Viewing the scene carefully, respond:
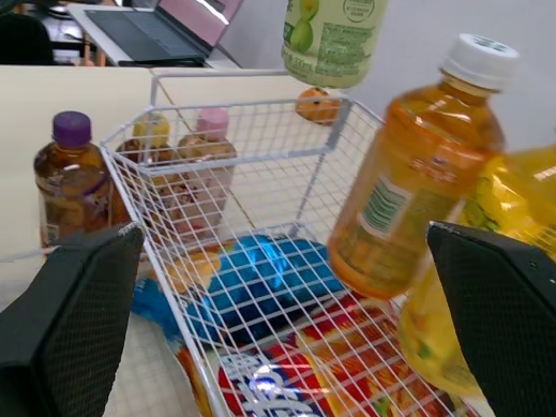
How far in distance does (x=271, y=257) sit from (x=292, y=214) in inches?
7.79

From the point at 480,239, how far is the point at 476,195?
0.359ft

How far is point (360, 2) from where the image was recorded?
9.32 inches

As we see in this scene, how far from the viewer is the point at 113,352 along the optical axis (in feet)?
0.26

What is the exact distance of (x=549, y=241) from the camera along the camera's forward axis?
16.4 centimetres

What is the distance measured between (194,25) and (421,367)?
3.599ft

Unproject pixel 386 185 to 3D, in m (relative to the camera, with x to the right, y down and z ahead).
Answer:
(0.056, -0.012, 0.220)

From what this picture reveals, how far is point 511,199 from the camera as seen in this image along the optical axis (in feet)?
0.56

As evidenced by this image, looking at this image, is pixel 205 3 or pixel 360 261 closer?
pixel 360 261

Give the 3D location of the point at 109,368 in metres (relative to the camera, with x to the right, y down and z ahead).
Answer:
(-0.032, 0.030, 0.079)

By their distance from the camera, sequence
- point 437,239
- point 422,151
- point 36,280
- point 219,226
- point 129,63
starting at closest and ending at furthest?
point 36,280 < point 437,239 < point 422,151 < point 219,226 < point 129,63

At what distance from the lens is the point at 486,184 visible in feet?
0.59

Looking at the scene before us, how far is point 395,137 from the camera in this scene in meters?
0.21

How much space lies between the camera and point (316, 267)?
1.128ft

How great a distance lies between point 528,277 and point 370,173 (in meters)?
0.16

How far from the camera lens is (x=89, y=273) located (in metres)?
0.07

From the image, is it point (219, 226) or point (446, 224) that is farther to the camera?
point (219, 226)

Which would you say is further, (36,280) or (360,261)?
(360,261)

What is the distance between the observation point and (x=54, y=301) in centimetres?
6.2

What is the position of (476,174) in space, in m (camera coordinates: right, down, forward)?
(0.094, -0.016, 0.202)

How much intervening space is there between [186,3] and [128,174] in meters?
1.03

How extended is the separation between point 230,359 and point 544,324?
239 millimetres

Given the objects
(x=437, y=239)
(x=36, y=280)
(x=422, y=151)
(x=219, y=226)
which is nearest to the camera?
(x=36, y=280)
